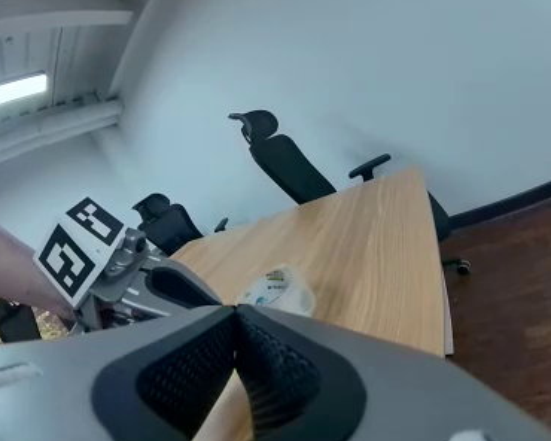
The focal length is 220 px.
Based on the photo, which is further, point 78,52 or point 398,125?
point 78,52

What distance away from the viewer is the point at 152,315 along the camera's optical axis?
0.588 ft

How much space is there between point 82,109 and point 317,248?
255.8cm

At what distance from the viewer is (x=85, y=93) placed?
183.1cm

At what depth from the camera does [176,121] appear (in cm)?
170.5

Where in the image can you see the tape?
[280,292]

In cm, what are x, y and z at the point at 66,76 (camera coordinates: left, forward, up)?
(209.5, 140.9, 144.8)

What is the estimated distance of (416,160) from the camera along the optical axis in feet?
3.886

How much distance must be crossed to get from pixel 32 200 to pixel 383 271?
119.56 inches

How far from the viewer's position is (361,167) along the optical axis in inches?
45.88

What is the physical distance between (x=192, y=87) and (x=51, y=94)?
1.765 metres

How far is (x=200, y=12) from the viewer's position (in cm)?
110.9

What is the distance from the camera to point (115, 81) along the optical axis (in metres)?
1.633

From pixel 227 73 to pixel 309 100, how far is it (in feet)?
1.988

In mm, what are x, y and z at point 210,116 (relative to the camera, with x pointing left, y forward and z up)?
(481, 1558, 793)

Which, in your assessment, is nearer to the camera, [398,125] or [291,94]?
[398,125]

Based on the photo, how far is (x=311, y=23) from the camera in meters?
0.979

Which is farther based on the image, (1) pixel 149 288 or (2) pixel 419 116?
(2) pixel 419 116
